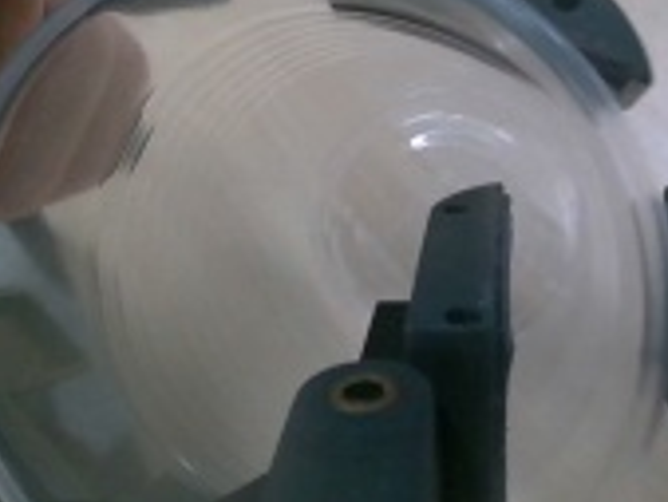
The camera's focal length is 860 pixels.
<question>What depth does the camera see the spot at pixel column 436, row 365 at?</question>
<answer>7.1 centimeters.</answer>
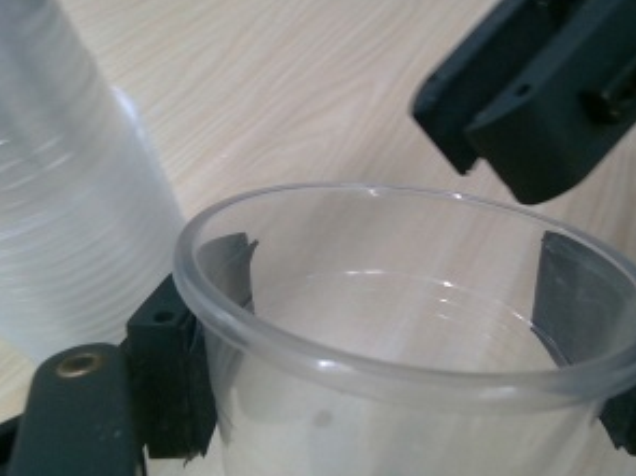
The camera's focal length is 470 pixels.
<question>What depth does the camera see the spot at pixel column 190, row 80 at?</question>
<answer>32.9 centimeters.</answer>
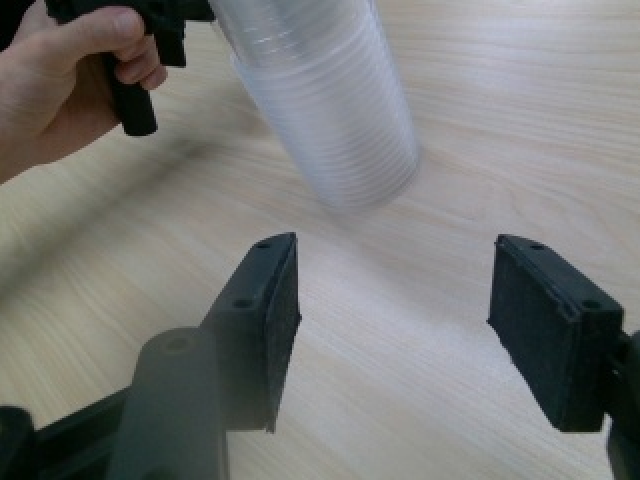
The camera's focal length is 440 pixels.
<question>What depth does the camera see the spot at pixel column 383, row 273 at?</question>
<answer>21.3 centimeters.</answer>
